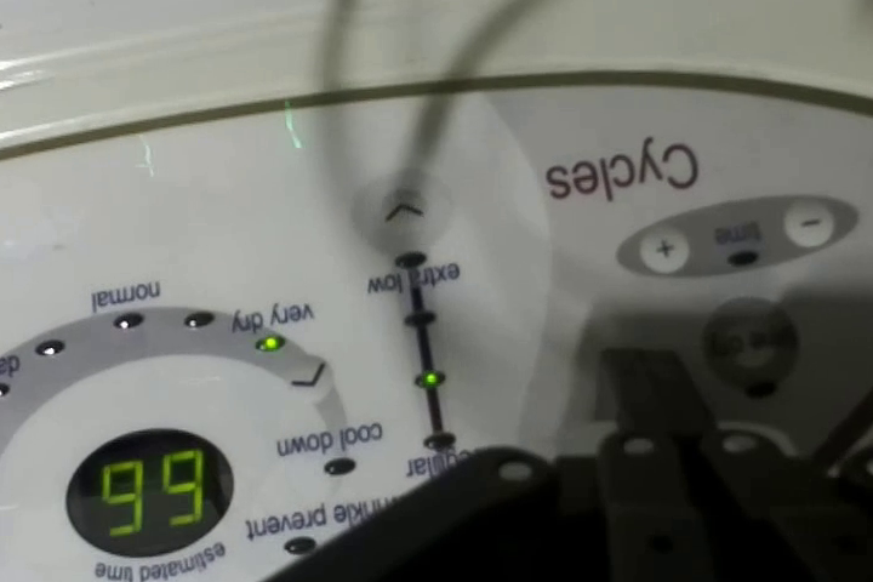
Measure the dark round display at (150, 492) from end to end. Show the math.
True size ≈ 3.4 cm
Opposite edges: (68, 513), (231, 472)
Size in the image = √((231 − 68)² + (513 − 472)²) = 168 px
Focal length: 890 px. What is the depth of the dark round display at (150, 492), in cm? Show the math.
Distance = focal length × true size / size in the image = 890 × 3.4 / 168 = 18.0 cm
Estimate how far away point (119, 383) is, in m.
0.183
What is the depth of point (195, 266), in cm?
18.6
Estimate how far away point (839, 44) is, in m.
0.190
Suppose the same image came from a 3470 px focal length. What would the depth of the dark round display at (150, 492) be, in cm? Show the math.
Distance = focal length × true size / size in the image = 3470 × 3.4 / 168 = 70.2 cm
